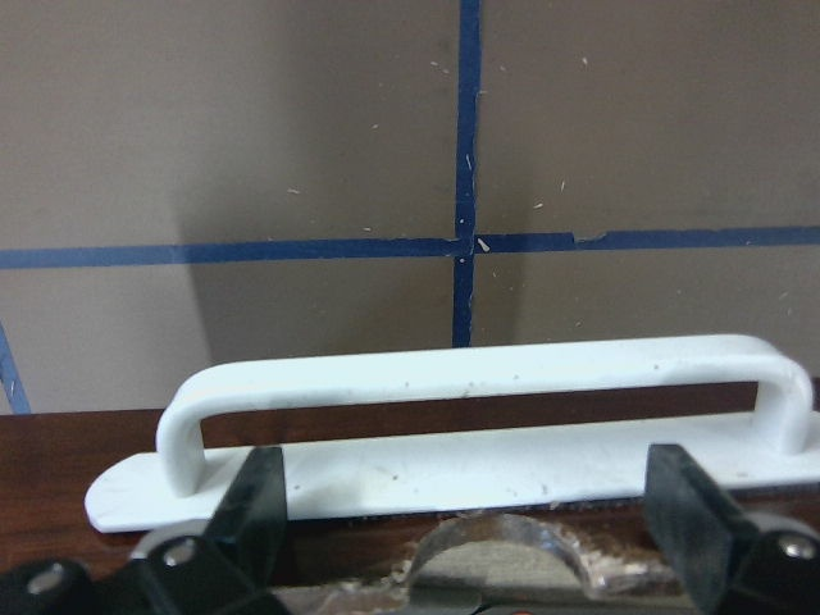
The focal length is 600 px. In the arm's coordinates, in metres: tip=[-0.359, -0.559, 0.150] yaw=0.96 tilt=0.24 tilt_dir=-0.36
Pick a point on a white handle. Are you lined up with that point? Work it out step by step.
White handle: at (474, 370)
Where the gripper would land: (429, 254)
Gap right in the picture ~ 0.002 m
Gap up in the picture ~ 0.025 m, ignoring height (the point only appears below the landing spot because of the viewpoint)
Picture right, in the arm's axes = (cos(yaw), sin(yaw)) = (cos(0.96), sin(0.96)) = (0.574, 0.819)
Picture up, in the arm's axes = (-sin(yaw), cos(yaw)) = (-0.819, 0.574)
Move = gap right * picture right + gap up * picture up = 0.002 * (0.574, 0.819) + 0.025 * (-0.819, 0.574) = (-0.019, 0.016) m
New position = tip + move = (-0.359, -0.559) + (-0.019, 0.016) = (-0.378, -0.543) m
Length of the move = sqrt((-0.019)**2 + 0.016**2) = 0.025 m
Lined up (within 0.02 m)? 0.025 >= 0.02, so no
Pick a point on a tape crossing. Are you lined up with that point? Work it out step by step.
Tape crossing: at (464, 244)
Where the gripper would land: (429, 254)
Gap right in the picture ~ 0.017 m
Gap up in the picture ~ 0.005 m
Picture right, in the arm's axes = (cos(yaw), sin(yaw)) = (cos(0.96), sin(0.96)) = (0.574, 0.819)
Picture up, in the arm's axes = (-sin(yaw), cos(yaw)) = (-0.819, 0.574)
Move = gap right * picture right + gap up * picture up = 0.017 * (0.574, 0.819) + 0.005 * (-0.819, 0.574) = (0.006, 0.017) m
New position = tip + move = (-0.359, -0.559) + (0.006, 0.017) = (-0.353, -0.542) m
Length of the move = sqrt(0.006**2 + 0.017**2) = 0.018 m
Lined up (within 0.02 m)? 0.018 < 0.02, so yes
